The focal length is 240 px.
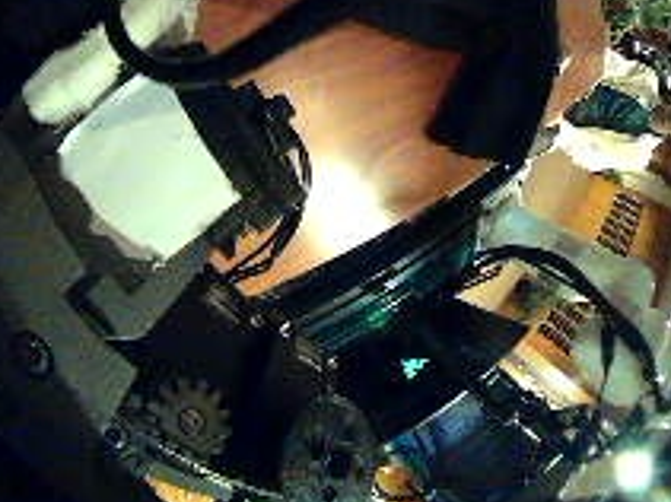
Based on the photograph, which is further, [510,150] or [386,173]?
[510,150]

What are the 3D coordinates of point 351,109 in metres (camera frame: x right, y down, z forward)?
(0.009, -0.076, 0.116)

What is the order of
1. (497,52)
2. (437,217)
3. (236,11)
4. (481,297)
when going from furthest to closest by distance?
(481,297) > (437,217) > (497,52) > (236,11)

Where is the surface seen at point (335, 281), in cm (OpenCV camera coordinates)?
(0.0, 3.9, 32.3)

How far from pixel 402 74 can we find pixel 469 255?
1.262 feet

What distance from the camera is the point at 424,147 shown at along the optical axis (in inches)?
6.12

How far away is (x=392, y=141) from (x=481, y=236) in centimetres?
33.1

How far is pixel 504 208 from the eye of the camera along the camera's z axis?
1.171ft

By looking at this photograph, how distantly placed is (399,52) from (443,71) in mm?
42

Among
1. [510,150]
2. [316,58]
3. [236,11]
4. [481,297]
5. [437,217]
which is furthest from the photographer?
[481,297]

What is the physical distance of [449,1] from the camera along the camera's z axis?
0.082 meters

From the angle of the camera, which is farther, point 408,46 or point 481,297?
point 481,297

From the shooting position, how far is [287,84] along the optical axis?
0.095 meters

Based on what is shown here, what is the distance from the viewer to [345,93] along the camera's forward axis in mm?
109

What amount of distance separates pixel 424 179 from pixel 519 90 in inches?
5.35

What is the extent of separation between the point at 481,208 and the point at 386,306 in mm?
210

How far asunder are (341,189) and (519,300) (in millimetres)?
5019

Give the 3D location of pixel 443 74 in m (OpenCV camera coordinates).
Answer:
(0.076, -0.113, 0.123)

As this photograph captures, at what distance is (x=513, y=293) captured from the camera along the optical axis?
390.2 centimetres

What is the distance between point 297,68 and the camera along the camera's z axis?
91 mm

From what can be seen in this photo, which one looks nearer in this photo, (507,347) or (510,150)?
(510,150)

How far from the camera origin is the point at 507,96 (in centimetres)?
15.2

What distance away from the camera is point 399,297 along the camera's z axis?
381 millimetres
